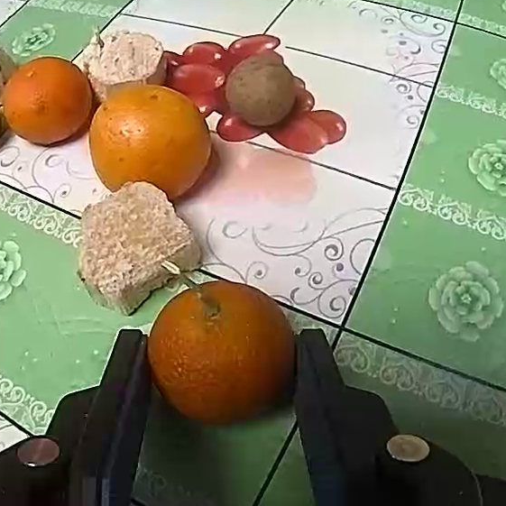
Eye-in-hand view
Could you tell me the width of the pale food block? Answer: 2.8 centimeters.
